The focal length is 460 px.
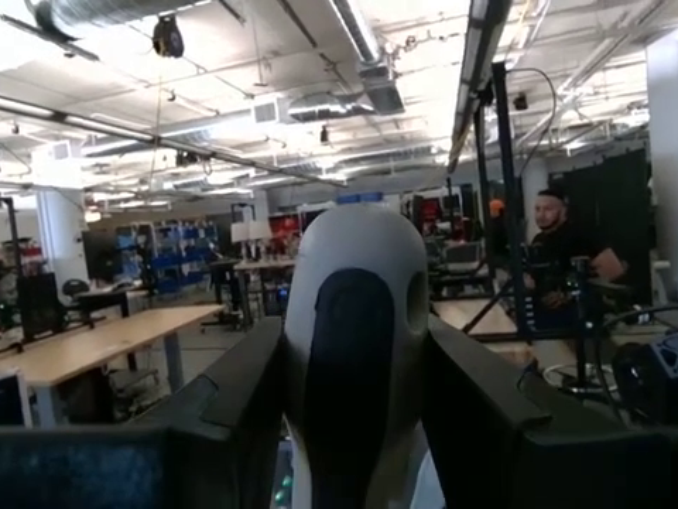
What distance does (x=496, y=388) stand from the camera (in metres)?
0.071

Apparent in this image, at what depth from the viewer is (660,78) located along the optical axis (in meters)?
4.820

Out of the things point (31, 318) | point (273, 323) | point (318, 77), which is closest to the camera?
point (273, 323)

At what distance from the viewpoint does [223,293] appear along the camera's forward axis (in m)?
5.622

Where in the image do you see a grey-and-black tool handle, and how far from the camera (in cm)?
(355, 354), 8.2 cm

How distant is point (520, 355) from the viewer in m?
1.673

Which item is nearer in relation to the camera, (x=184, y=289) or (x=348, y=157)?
(x=184, y=289)

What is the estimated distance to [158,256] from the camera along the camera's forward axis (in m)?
5.252

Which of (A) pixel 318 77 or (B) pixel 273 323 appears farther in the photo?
(A) pixel 318 77

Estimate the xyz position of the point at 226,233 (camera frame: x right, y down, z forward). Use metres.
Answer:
(-1.433, -0.261, 5.745)

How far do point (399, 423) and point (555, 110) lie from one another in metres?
6.345

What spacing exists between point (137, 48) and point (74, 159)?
2.053m

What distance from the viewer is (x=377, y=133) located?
5957mm

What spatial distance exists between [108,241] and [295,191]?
2430 millimetres

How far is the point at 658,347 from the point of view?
1.472 ft

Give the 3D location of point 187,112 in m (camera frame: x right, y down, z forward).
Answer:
(-1.817, -1.695, 5.362)

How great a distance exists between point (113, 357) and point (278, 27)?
120.82 inches

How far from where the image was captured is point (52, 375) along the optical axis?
215.9 centimetres
